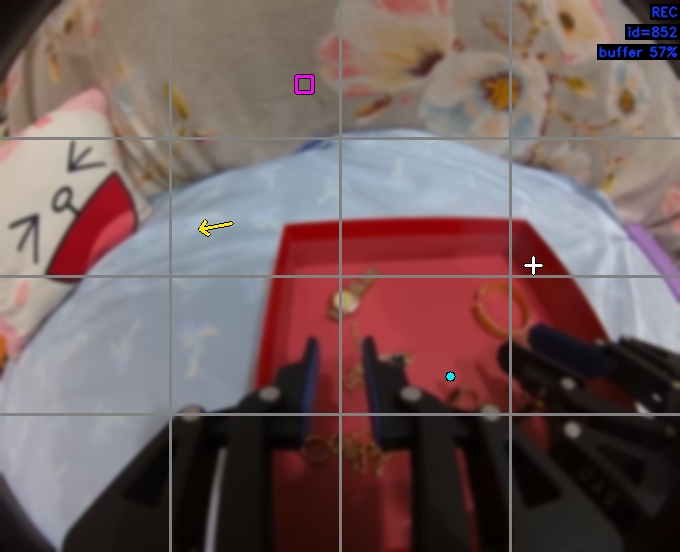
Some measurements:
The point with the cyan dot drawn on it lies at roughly 16 cm from the camera.
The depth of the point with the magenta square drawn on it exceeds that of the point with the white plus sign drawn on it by 7 cm.
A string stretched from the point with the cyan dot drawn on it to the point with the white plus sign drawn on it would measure 15 cm.
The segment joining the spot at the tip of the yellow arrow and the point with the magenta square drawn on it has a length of 23 cm.
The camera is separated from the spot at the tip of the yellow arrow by 28 cm.
